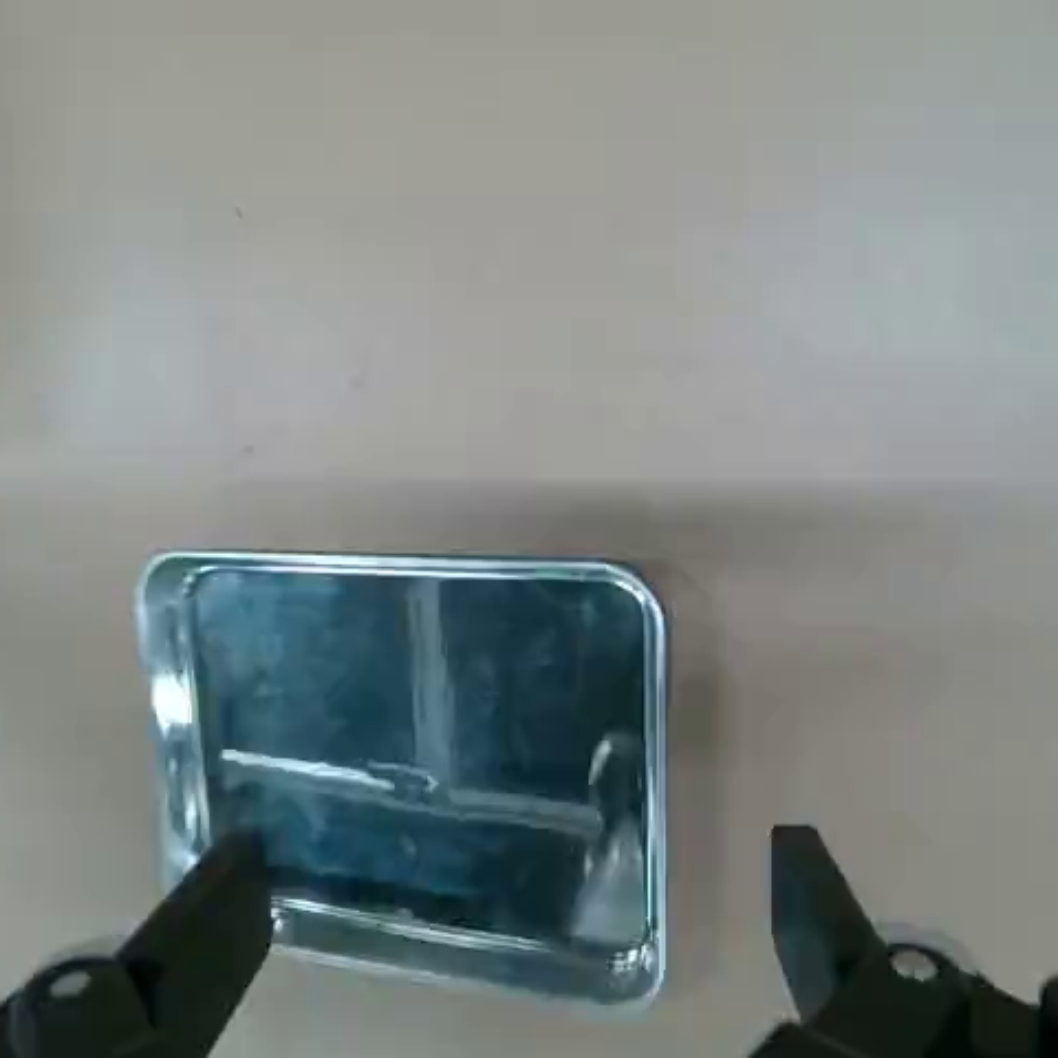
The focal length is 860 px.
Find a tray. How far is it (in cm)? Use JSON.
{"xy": [406, 748], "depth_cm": 41.3}
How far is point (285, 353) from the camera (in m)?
0.409
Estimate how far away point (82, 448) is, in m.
0.451
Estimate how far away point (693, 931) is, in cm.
39.4
